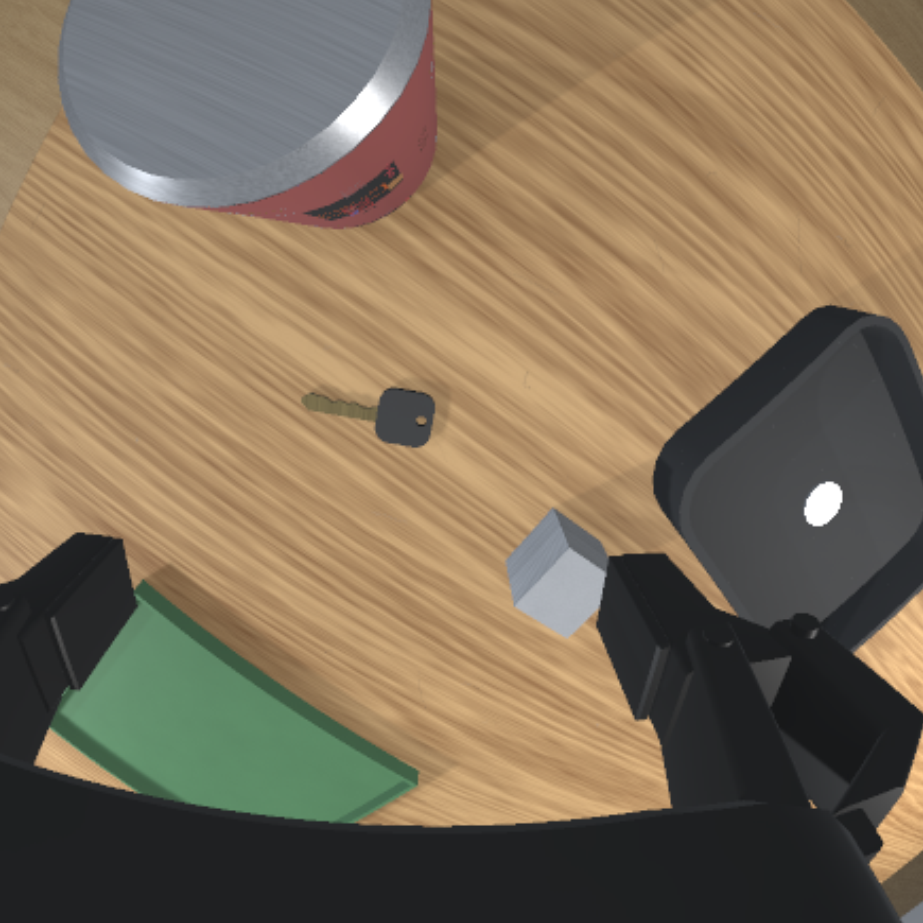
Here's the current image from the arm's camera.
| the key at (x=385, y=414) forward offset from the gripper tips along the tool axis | 11.9 centimeters |
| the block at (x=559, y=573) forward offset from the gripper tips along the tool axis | 8.7 centimeters |
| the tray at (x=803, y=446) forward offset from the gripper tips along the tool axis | 11.4 centimeters |
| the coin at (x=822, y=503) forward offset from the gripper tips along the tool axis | 11.1 centimeters |
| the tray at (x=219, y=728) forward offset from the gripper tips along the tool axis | 12.0 centimeters |
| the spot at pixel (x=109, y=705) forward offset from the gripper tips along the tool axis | 12.2 centimeters |
